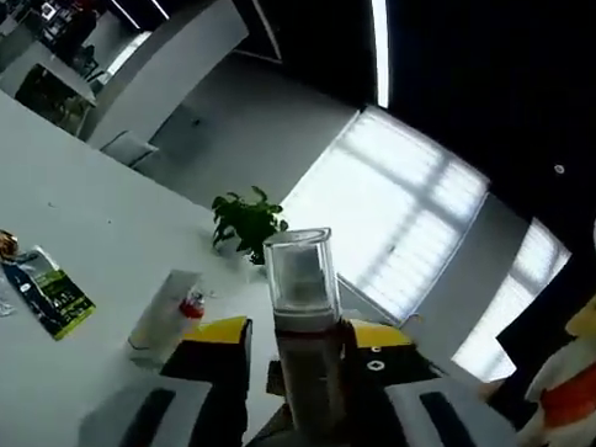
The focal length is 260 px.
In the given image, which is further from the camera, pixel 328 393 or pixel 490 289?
pixel 490 289

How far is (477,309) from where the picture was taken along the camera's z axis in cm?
206.6

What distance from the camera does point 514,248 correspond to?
81.66 inches

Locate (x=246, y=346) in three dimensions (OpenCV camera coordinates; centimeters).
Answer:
(-2.2, 5.3, 10.2)

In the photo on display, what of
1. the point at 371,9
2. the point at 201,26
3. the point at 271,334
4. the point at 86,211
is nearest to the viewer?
the point at 86,211

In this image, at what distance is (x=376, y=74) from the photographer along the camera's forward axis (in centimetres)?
204.1

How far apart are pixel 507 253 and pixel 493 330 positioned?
83.2cm

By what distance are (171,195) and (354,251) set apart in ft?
5.972

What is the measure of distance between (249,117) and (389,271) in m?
2.486

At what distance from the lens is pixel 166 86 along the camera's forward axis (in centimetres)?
241.7

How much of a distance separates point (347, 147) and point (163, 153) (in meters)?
2.564

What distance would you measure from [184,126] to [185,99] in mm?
560

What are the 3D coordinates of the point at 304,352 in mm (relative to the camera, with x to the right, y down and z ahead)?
(3, 56, 104)

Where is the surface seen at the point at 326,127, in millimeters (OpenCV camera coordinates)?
(338, -1114, 2878)

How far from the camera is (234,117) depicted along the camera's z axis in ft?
10.369

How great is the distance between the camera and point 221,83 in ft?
11.079

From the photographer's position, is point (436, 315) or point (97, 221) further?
point (436, 315)

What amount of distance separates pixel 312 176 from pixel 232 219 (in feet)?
6.022

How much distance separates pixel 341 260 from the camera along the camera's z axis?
2.576 m

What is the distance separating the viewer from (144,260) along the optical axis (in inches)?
22.95

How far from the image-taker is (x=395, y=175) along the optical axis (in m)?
2.603

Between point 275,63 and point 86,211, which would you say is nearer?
point 86,211

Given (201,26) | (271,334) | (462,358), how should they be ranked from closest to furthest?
(271,334) → (462,358) → (201,26)
